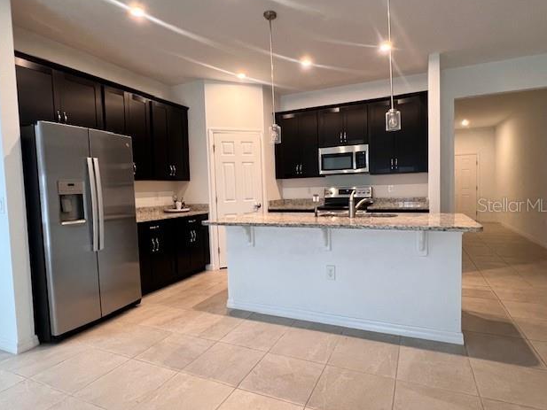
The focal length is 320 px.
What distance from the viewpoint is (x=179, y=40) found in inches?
129

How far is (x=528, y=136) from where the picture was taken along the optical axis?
19.7 ft

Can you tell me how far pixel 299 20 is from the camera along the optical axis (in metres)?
2.92

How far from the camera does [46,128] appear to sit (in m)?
2.44

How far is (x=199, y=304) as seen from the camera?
10.9ft

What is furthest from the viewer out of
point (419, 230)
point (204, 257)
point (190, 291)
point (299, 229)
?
point (204, 257)

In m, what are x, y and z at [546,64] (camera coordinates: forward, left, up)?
(3.88, -3.38, 1.75)

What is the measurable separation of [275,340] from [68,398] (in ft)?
4.49

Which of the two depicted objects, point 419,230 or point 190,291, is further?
point 190,291

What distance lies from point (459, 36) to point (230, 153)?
10.1ft

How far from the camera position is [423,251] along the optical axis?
7.78ft

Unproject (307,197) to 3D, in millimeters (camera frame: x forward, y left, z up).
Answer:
(5340, -571, 136)

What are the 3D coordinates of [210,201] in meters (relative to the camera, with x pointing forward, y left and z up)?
(4.55, 0.90, 0.05)

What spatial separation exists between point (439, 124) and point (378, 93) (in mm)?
1230

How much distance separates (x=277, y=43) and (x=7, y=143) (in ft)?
8.50

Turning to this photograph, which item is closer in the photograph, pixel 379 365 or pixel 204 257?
pixel 379 365

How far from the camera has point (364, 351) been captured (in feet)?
7.45

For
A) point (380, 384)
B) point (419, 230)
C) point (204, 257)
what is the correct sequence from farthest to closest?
point (204, 257), point (419, 230), point (380, 384)

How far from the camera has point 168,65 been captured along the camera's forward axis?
3926 millimetres

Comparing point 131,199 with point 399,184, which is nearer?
point 131,199

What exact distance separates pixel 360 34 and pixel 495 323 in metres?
2.95

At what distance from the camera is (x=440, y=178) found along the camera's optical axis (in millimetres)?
3937

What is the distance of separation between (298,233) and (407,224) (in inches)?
37.4
